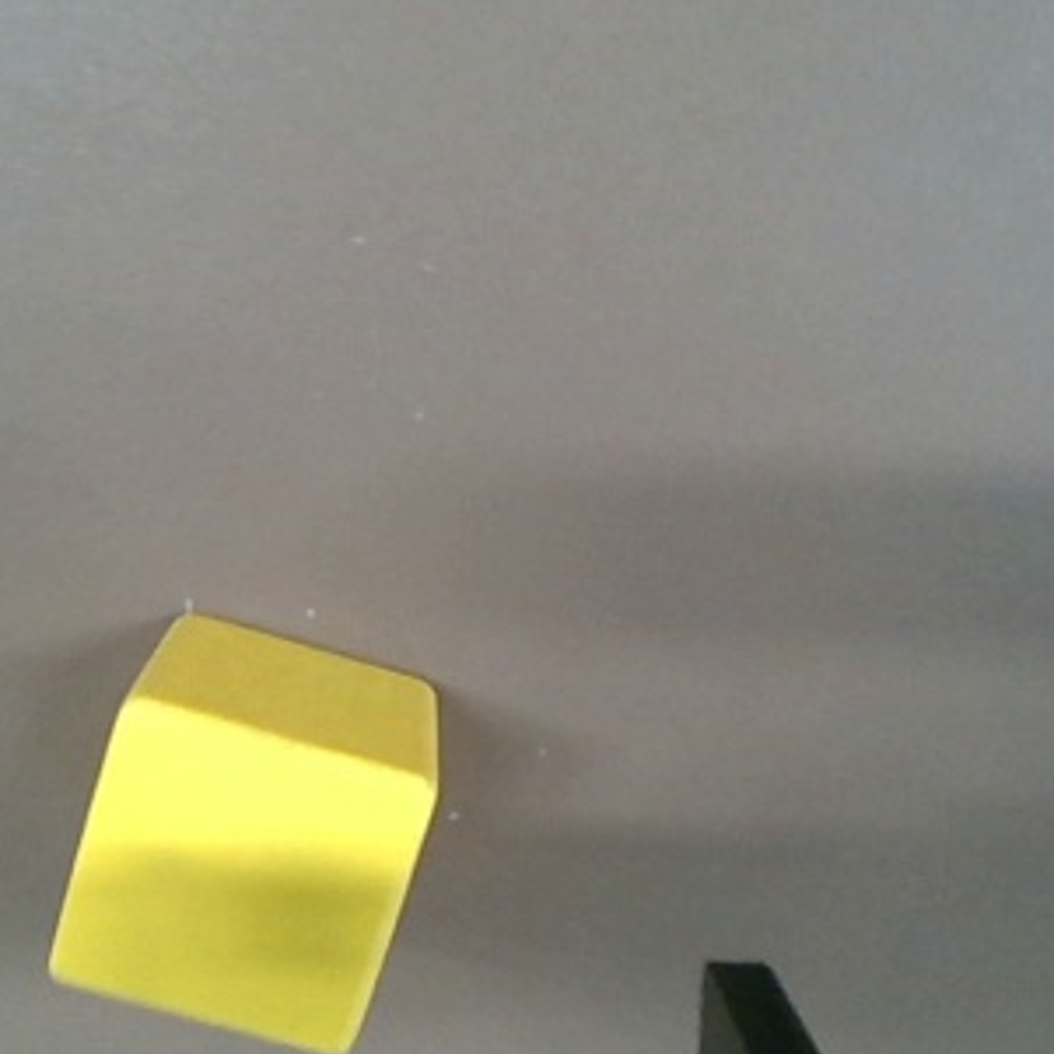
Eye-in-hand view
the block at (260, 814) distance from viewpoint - 20.5 cm
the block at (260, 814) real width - 4.9 cm
